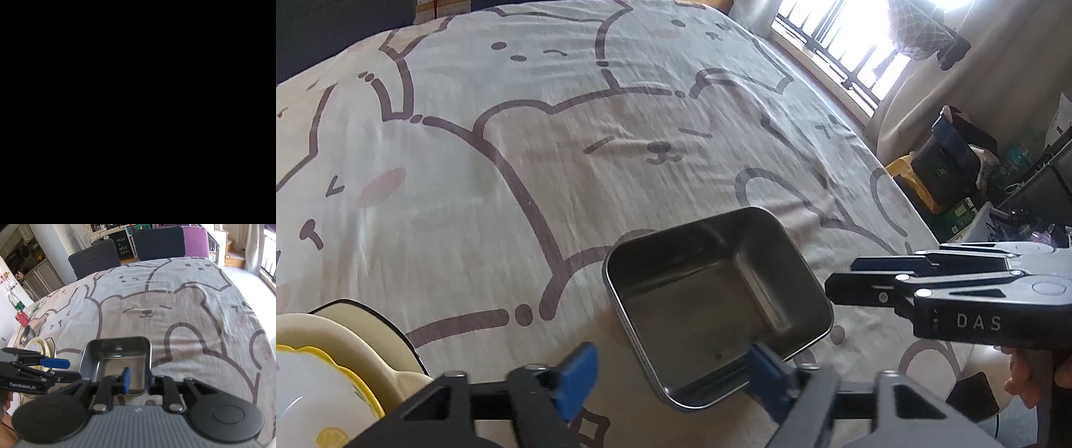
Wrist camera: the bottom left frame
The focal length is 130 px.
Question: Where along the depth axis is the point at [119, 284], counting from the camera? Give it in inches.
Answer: Somewhere near 17.6 inches.

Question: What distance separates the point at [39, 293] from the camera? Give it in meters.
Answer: Its depth is about 2.178 meters.

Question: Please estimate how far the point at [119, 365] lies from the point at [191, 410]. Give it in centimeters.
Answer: They're about 22.7 centimeters apart.

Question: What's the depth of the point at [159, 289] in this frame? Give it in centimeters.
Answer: 37.6 centimeters.

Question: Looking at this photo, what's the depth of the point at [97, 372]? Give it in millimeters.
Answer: Roughly 263 millimeters.

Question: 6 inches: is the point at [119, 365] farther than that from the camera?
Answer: yep

